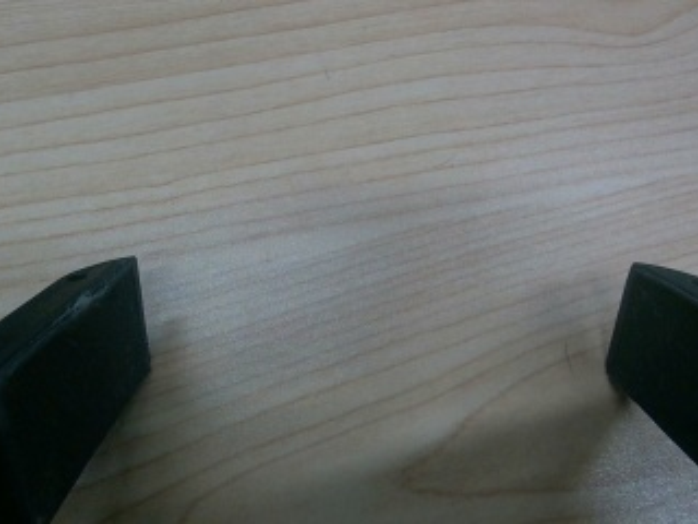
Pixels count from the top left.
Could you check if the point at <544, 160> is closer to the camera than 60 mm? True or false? False
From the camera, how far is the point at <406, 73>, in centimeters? 13.4 cm
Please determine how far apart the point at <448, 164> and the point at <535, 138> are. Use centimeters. 2.5 cm
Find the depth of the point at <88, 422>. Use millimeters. 69 mm
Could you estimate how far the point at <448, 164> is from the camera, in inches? 4.8 in
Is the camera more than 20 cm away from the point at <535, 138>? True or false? False
